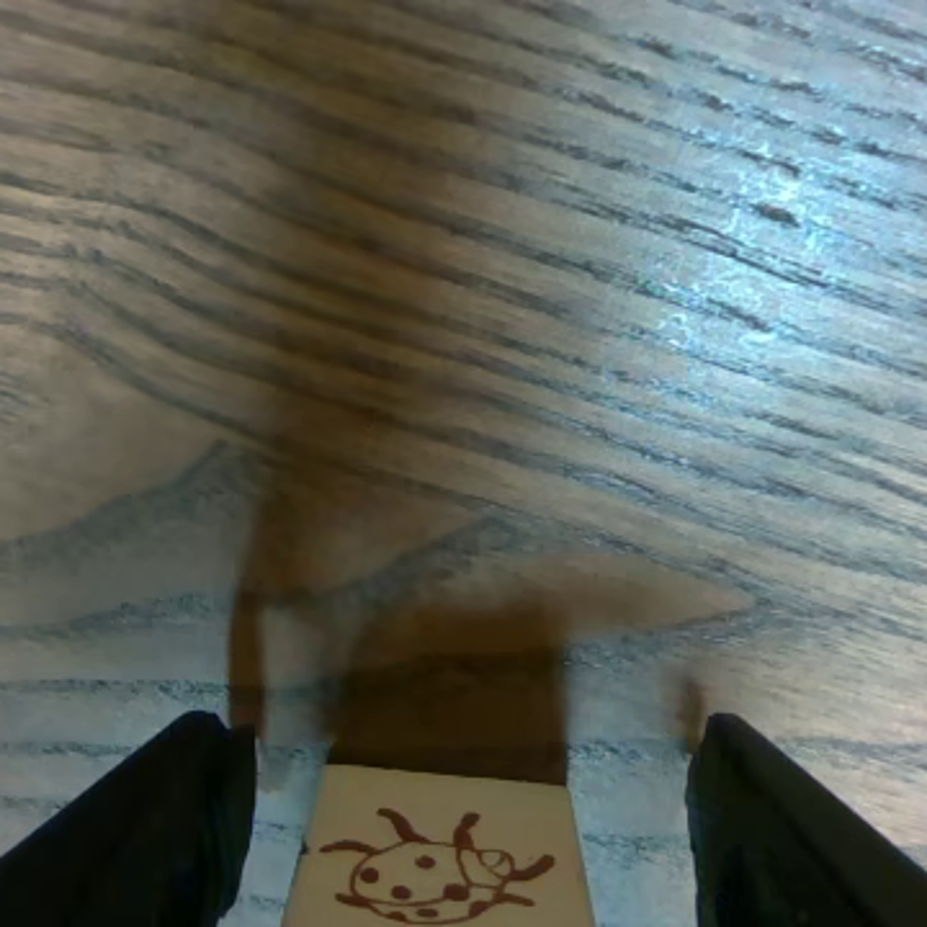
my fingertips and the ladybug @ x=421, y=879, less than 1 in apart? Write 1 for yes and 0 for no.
1
